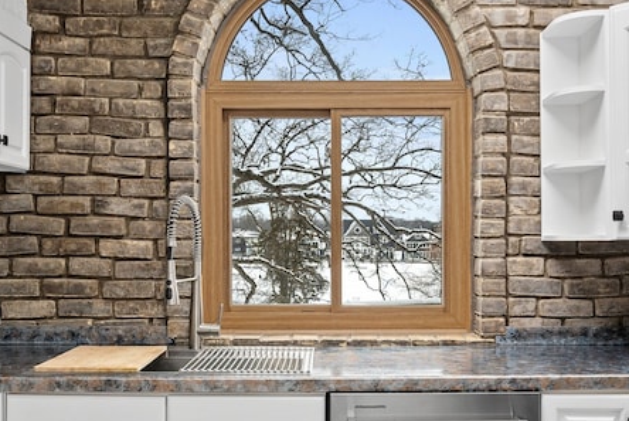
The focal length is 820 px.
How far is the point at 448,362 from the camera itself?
2675mm

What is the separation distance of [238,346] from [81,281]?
64cm

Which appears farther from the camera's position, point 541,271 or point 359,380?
point 541,271

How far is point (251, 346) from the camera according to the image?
9.85 feet

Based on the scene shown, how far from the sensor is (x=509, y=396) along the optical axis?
2417 millimetres

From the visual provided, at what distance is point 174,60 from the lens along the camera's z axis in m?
3.06

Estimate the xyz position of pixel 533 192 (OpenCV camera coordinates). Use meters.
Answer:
(0.81, -0.07, 3.03)

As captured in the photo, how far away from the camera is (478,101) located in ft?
10.1

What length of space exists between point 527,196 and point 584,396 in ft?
2.81

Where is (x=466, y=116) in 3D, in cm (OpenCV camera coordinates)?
(59, -36, 316)

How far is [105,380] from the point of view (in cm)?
246

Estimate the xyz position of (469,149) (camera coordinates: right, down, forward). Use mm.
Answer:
(601, -236, 3157)

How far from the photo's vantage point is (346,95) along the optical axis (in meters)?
3.19

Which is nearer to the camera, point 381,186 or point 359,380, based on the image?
point 359,380

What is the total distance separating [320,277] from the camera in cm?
325

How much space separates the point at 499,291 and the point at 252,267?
96 centimetres

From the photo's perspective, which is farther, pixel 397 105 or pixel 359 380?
pixel 397 105

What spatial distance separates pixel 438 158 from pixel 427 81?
11.9 inches

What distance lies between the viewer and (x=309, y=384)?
7.97 feet

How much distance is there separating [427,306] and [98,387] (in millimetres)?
1329

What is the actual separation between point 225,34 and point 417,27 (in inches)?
29.4
